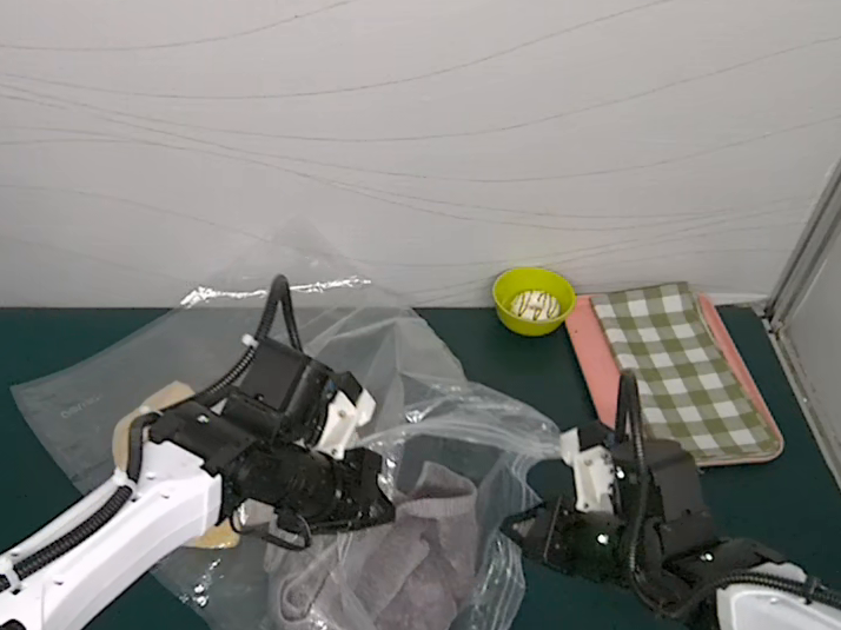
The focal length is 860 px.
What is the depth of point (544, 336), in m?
1.198
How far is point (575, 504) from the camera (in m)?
0.805
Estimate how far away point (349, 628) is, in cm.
81.2
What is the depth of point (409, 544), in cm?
85.6
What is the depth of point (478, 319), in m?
1.232
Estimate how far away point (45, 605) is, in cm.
47.6
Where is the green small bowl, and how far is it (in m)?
(530, 300), 1.213 m
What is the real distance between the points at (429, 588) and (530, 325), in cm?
47.0
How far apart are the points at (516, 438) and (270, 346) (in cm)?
26.3
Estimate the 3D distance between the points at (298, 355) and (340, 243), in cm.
54.0
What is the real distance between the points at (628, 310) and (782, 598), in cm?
70.2
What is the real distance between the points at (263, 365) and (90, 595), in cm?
24.1
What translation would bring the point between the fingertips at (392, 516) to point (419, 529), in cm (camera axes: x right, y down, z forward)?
3.0, 1.9, 4.0
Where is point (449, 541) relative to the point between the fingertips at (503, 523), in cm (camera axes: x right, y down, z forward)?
-5.7, 1.7, -0.6
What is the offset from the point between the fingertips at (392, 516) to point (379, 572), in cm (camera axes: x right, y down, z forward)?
-1.1, 6.0, 2.8
